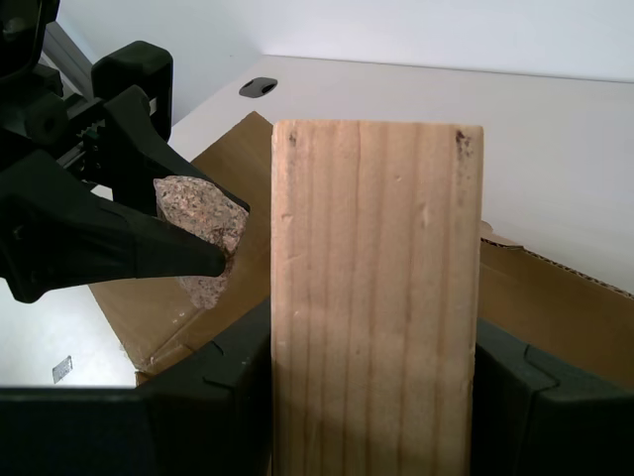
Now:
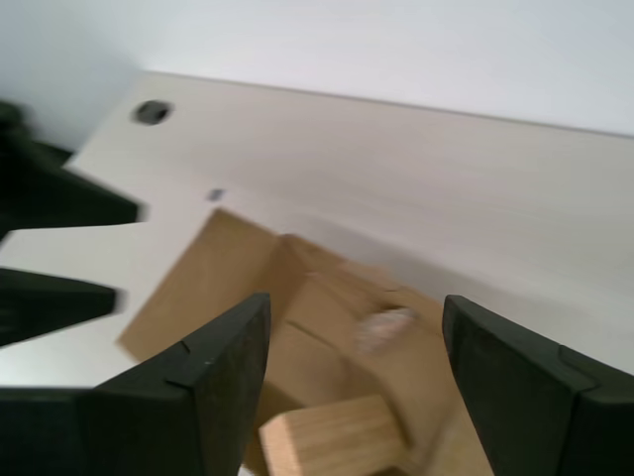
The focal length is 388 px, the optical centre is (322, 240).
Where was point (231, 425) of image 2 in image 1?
on the gripper
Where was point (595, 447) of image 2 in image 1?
on the gripper
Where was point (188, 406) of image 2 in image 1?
on the gripper
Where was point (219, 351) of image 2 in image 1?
on the gripper
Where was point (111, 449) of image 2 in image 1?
on the gripper
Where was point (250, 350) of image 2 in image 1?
on the gripper
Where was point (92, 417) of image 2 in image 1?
on the gripper
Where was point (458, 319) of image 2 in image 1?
on the gripper
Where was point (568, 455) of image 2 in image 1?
on the gripper
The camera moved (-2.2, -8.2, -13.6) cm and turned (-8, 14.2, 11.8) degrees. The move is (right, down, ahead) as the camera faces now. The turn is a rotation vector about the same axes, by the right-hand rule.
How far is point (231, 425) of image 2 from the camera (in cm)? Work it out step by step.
In image 1: it moves with the camera, so can't triangulate
Depth by eye: about 7.5 cm
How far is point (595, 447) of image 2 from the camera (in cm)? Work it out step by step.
In image 1: it moves with the camera, so can't triangulate
Depth by eye: about 5.4 cm
